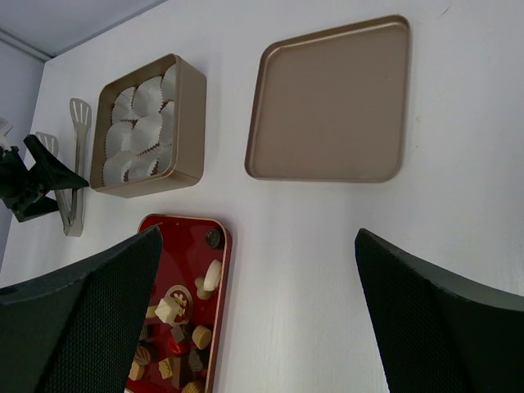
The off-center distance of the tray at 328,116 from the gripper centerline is 0.079 meters right.
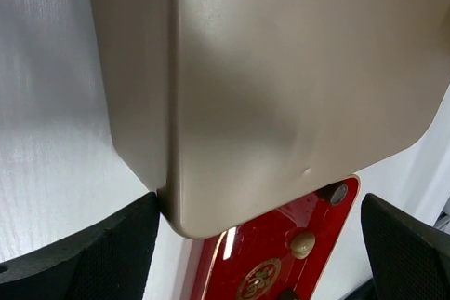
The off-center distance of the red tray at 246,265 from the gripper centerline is 0.014 meters left.
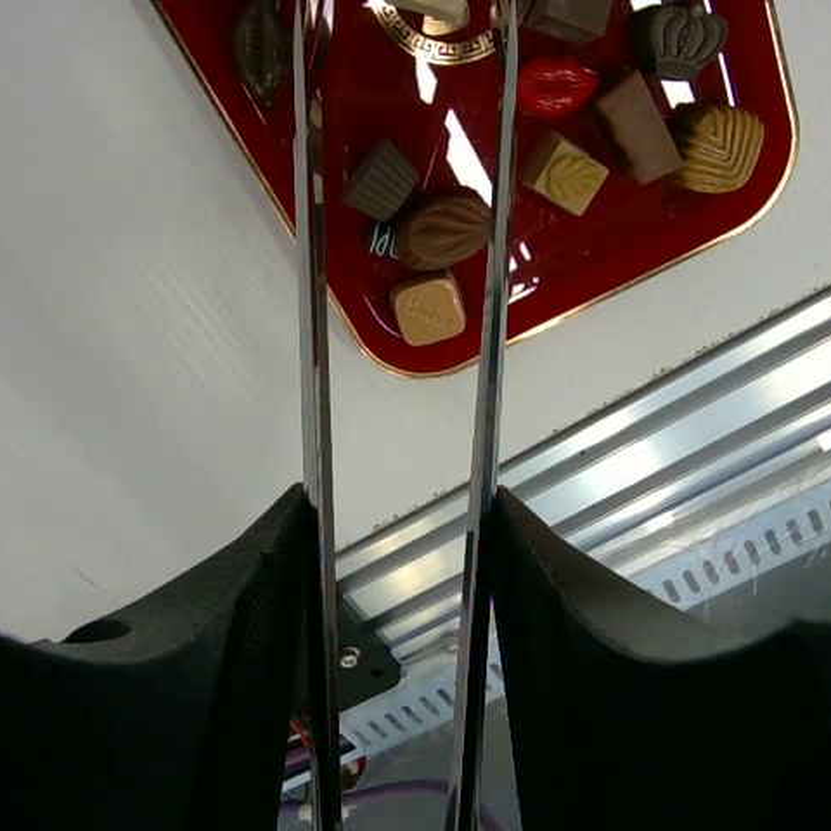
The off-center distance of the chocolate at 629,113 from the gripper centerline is 0.074 meters right.
